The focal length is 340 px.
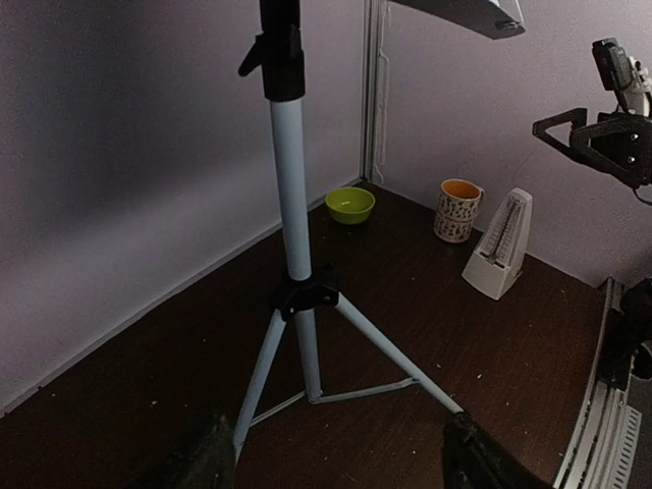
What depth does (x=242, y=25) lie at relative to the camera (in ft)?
1.662

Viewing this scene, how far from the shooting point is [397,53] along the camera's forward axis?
745 millimetres

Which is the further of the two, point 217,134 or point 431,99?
point 431,99

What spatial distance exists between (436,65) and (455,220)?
37.0 cm

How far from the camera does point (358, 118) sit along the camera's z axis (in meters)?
0.873

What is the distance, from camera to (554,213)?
681 mm

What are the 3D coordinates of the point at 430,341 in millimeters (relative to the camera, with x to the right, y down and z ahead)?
(158, 143, 540)

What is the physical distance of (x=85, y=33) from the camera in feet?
1.052

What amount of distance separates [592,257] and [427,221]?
0.421 metres

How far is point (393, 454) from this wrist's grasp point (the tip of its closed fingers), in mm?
380

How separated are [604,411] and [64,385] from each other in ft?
3.026

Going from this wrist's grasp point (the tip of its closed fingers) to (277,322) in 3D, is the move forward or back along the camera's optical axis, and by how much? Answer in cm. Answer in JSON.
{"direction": "forward", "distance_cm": 18.4}

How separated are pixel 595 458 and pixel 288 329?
0.545 metres

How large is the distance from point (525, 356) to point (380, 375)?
0.255 metres

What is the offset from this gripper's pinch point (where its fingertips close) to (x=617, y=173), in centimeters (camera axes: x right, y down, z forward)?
(25.1, -12.5, 13.5)

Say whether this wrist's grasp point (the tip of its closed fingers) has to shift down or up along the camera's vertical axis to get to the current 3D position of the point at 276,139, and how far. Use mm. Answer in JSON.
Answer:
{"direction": "up", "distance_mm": 124}

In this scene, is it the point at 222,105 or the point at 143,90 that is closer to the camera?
the point at 143,90

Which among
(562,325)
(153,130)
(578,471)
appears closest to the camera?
(578,471)

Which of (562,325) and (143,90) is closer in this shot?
(143,90)

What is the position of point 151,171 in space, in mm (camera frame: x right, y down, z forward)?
(-307, -140, 509)

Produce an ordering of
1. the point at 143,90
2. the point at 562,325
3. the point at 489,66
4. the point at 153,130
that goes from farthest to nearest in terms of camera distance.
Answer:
1. the point at 489,66
2. the point at 562,325
3. the point at 153,130
4. the point at 143,90

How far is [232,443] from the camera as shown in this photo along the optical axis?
0.095m

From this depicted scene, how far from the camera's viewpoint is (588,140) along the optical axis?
9.16 inches

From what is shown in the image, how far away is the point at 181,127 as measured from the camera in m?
0.518

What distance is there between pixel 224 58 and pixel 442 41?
0.482 meters

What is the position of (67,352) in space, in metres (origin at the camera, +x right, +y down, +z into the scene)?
(-0.495, 0.181, 0.487)

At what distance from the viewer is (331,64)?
712 millimetres
